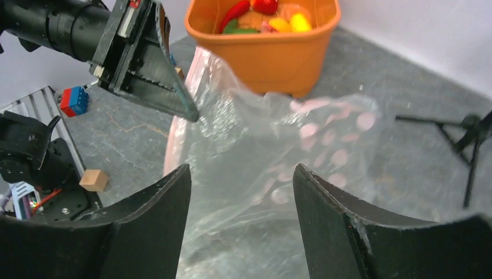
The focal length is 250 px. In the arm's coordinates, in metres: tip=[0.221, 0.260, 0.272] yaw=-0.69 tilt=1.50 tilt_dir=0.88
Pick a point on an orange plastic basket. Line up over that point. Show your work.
Orange plastic basket: at (275, 60)
Going straight down, the gripper lands at: (263, 255)
Offset right in the image ~ 0.042 m
Offset up in the image ~ 0.311 m
Image right, in the arm's axes = (cos(yaw), sin(yaw)) = (cos(-0.69), sin(-0.69)) = (0.771, -0.637)
Image up, in the arm's axes = (-sin(yaw), cos(yaw)) = (0.637, 0.771)
Move = offset right * image right + offset up * image up = 0.042 * (0.771, -0.637) + 0.311 * (0.637, 0.771) = (0.230, 0.213) m
New position = tip + move = (0.221, 0.260) + (0.230, 0.213) = (0.451, 0.473) m
Distance to move = sqrt(0.230**2 + 0.213**2) = 0.313 m
Lined up before the move (within 0.02 m)? 0.313 >= 0.02, so no
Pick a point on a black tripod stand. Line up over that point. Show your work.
Black tripod stand: at (477, 126)
Going straight down, the gripper lands at: (263, 255)
Offset right in the image ~ 0.345 m
Offset up in the image ~ 0.168 m
Image right, in the arm's axes = (cos(yaw), sin(yaw)) = (cos(-0.69), sin(-0.69)) = (0.771, -0.637)
Image up, in the arm's axes = (-sin(yaw), cos(yaw)) = (0.637, 0.771)
Move = offset right * image right + offset up * image up = 0.345 * (0.771, -0.637) + 0.168 * (0.637, 0.771) = (0.373, -0.090) m
New position = tip + move = (0.221, 0.260) + (0.373, -0.090) = (0.594, 0.170) m
Distance to move = sqrt(0.373**2 + (-0.090)**2) = 0.384 m
Lined up before the move (within 0.02 m)? 0.384 >= 0.02, so no
